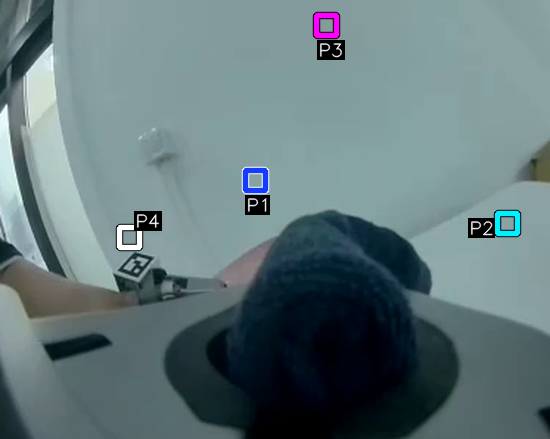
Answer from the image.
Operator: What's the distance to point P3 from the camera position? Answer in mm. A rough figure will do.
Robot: 450 mm from the camera.
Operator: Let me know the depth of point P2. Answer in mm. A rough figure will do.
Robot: I'd say 297 mm.
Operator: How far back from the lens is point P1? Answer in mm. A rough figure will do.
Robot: Its depth is about 598 mm.
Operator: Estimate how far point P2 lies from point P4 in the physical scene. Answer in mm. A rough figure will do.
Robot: About 998 mm, straight-line.
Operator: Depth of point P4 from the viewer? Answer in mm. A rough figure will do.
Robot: It's about 695 mm away.
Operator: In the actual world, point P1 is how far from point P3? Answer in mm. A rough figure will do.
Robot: Roughly 484 mm.
